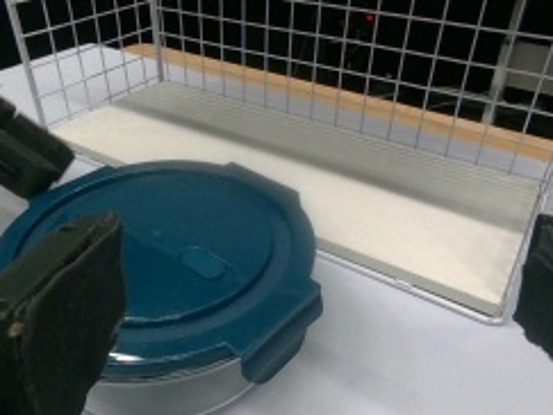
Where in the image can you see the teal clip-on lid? <178, 251>
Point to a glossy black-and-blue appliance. Can't see any glossy black-and-blue appliance.
